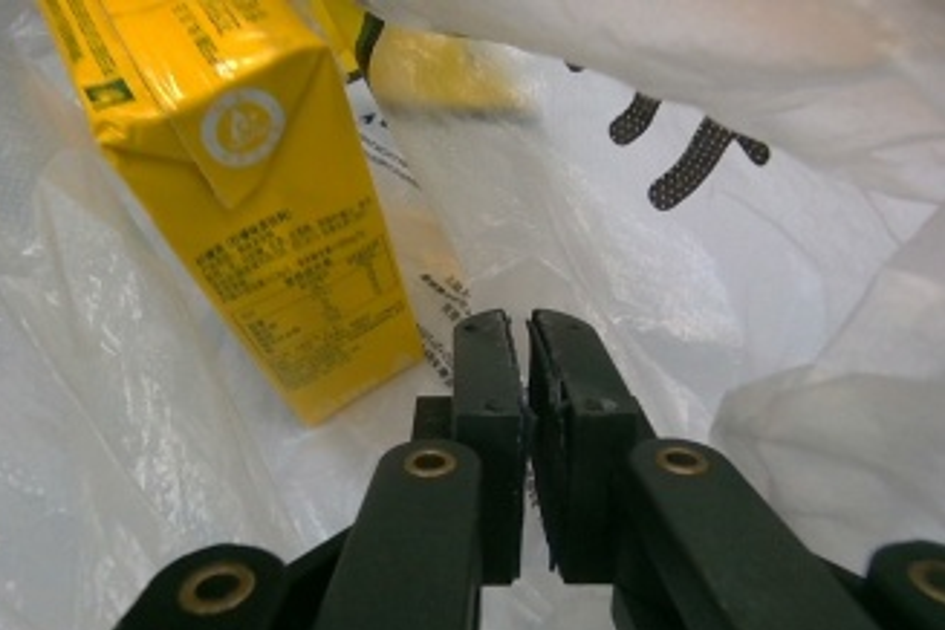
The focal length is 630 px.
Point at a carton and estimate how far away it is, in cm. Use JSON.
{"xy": [258, 186], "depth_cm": 11.7}
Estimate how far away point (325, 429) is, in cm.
18.3
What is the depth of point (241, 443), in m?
0.182
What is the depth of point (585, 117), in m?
0.241
